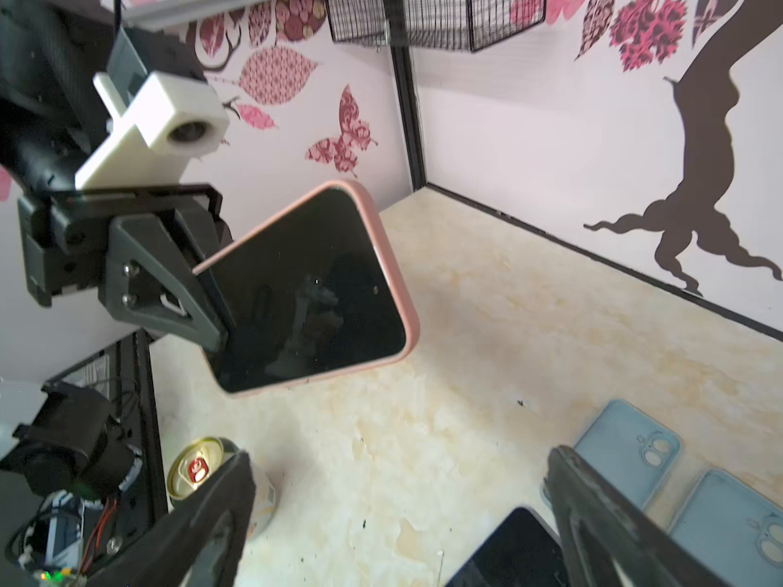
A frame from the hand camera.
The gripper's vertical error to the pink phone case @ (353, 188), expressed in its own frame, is 2.4 inches up.
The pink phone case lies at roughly 5.0 inches from the camera.
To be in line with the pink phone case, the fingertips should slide 0.8 inches to the left.
